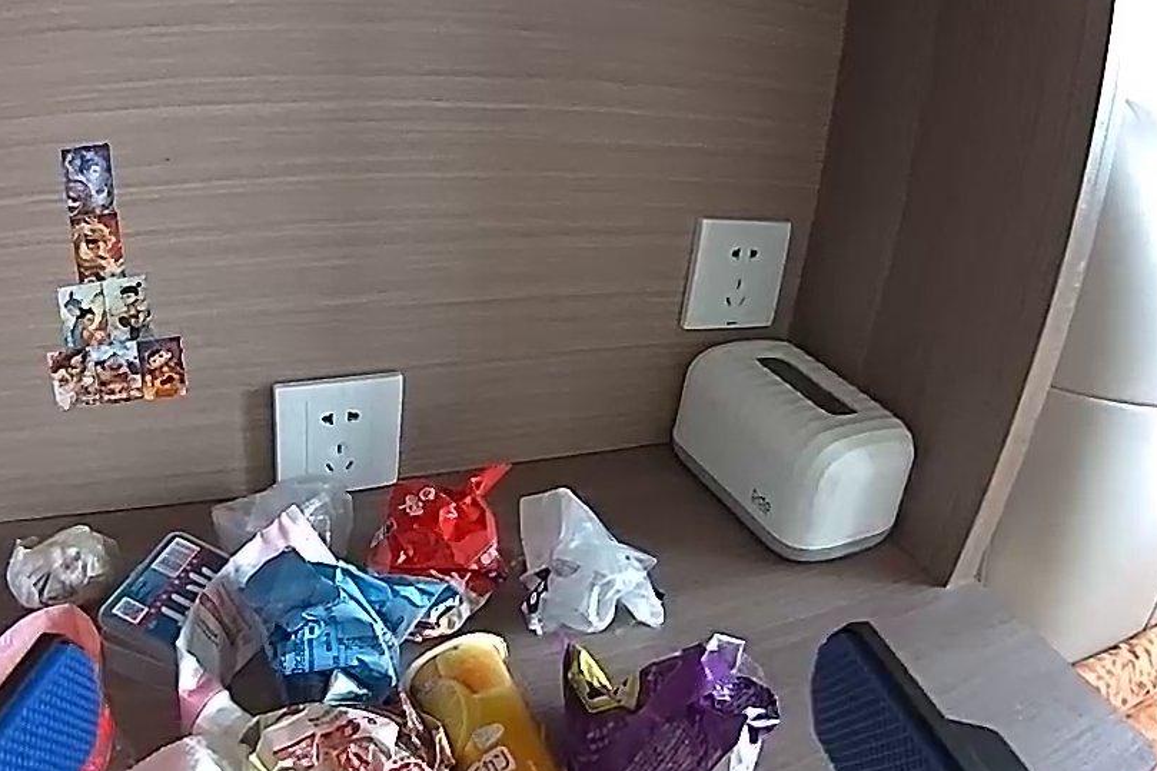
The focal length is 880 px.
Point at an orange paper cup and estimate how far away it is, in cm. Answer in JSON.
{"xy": [458, 684], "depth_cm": 38.7}
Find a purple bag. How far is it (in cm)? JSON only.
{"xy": [657, 748], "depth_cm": 35.2}
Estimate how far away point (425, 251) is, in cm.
54.5
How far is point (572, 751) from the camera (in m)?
0.389
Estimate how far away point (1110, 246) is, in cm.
58.6
